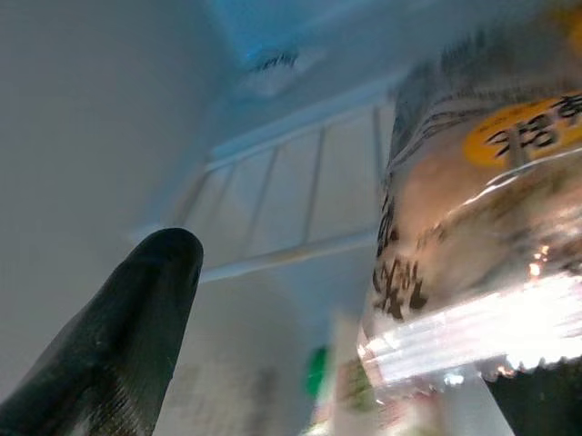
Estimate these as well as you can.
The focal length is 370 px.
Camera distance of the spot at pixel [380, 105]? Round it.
The spot at pixel [380, 105] lies at roughly 0.19 metres from the camera.

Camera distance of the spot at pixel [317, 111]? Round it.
The spot at pixel [317, 111] lies at roughly 0.21 metres from the camera.

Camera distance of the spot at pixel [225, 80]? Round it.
The spot at pixel [225, 80] lies at roughly 0.30 metres from the camera.

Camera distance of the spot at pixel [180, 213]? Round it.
The spot at pixel [180, 213] lies at roughly 0.20 metres from the camera.

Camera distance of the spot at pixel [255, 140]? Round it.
The spot at pixel [255, 140] lies at roughly 0.23 metres from the camera.

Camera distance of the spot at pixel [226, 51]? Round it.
The spot at pixel [226, 51] lies at roughly 0.31 metres from the camera.

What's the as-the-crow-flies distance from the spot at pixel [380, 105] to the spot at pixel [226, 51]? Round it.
In the real scene, the spot at pixel [380, 105] and the spot at pixel [226, 51] are separated by 0.18 metres, point to point.

